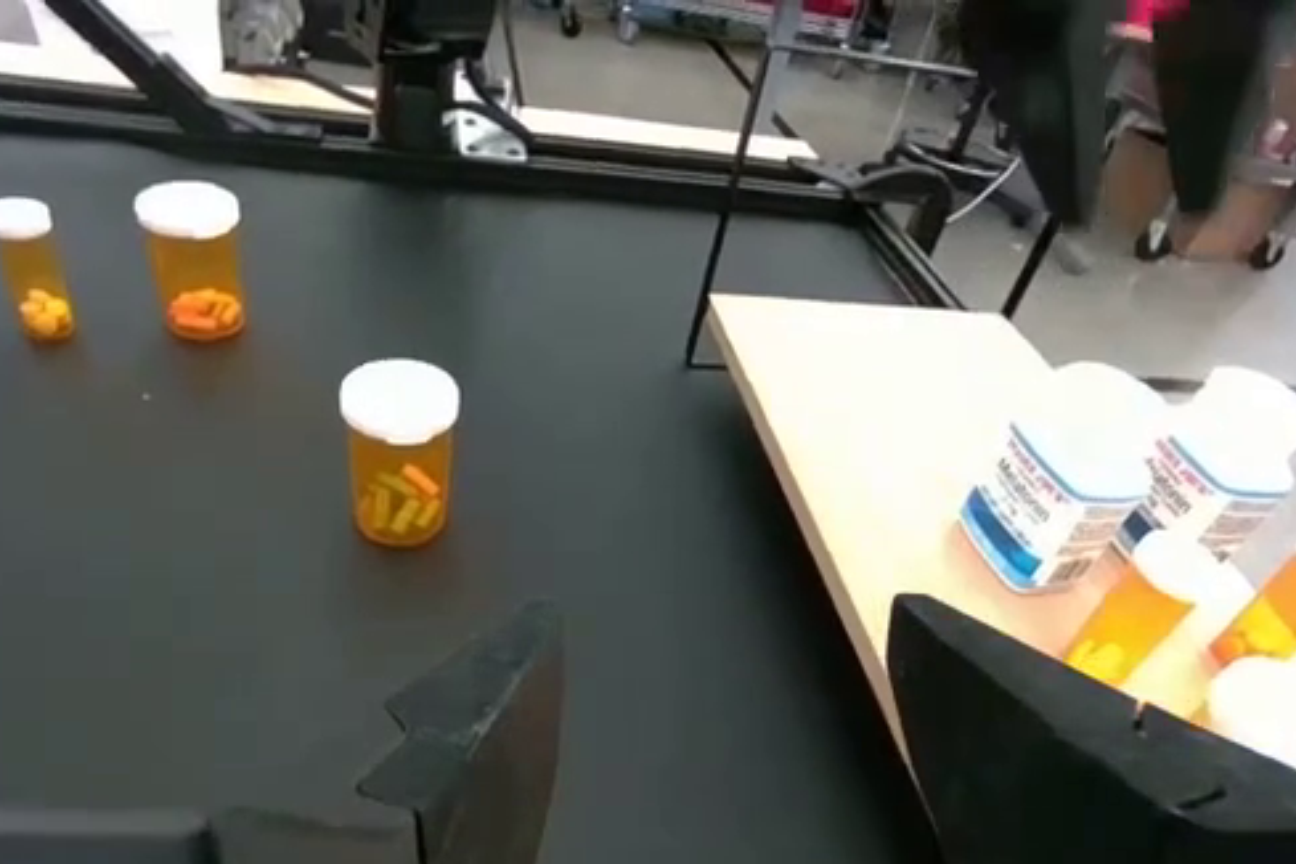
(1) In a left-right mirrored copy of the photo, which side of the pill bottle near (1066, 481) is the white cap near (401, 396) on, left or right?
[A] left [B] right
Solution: [B]
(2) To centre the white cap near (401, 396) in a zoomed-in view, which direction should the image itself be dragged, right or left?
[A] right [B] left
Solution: [A]
